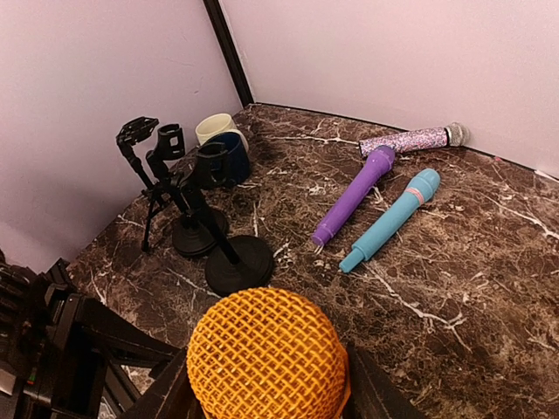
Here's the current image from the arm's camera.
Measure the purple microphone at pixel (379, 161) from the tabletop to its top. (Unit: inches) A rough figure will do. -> I'd say 2 inches.
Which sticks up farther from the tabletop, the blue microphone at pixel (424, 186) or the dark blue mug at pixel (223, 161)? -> It's the dark blue mug.
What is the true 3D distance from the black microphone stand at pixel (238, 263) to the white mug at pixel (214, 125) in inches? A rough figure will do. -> Estimated: 14 inches.
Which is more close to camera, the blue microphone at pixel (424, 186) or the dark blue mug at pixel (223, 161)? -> The closer one is the dark blue mug.
